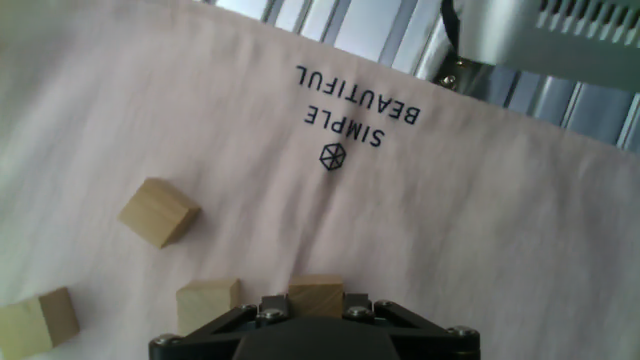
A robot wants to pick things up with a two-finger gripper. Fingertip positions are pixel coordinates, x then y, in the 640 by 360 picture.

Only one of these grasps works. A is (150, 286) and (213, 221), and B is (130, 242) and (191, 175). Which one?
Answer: B

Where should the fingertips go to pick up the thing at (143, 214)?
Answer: [[130, 185], [200, 237]]

